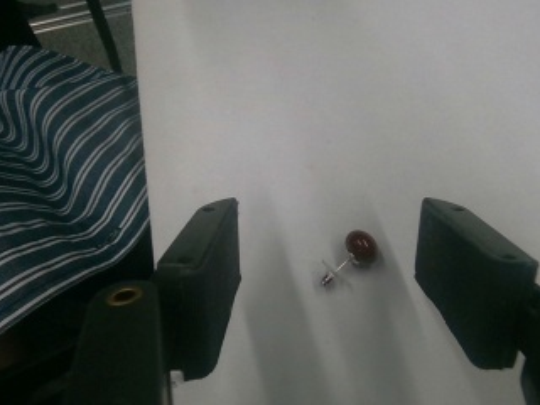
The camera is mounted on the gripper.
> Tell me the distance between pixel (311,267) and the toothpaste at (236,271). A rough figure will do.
I can't find the toothpaste in this picture.
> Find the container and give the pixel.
I'd need a view that shows the container, and this one doesn't.
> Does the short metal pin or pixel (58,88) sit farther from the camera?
Pixel (58,88)
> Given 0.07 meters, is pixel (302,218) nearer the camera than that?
No
